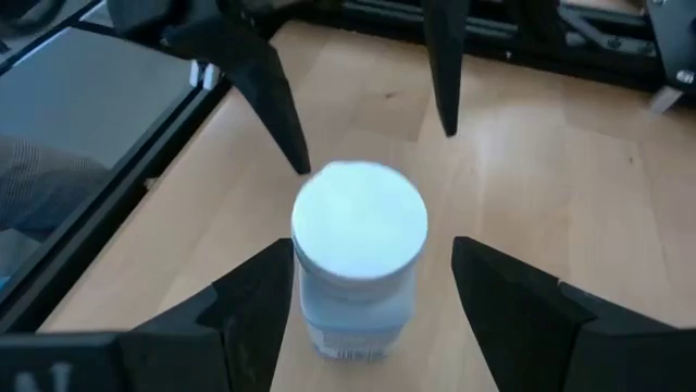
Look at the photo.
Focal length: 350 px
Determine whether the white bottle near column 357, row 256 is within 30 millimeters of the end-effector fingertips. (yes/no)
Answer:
Yes
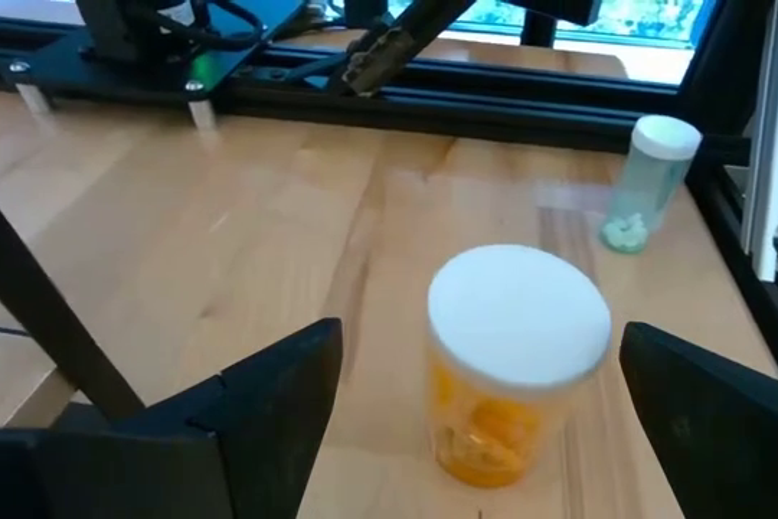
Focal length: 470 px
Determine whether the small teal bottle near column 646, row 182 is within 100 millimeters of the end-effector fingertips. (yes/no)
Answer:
No
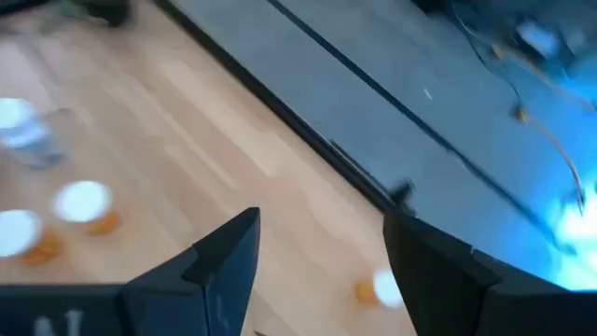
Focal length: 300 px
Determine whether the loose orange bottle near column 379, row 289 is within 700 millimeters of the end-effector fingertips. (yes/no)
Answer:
Yes
